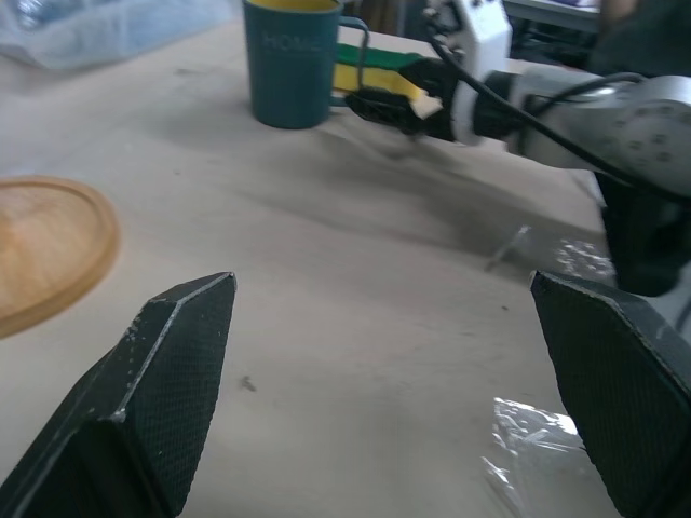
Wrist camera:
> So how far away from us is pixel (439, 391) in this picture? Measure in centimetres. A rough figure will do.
20
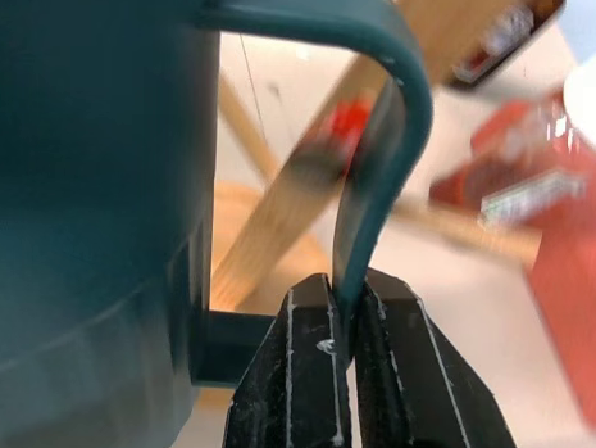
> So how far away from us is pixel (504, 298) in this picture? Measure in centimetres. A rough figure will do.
33
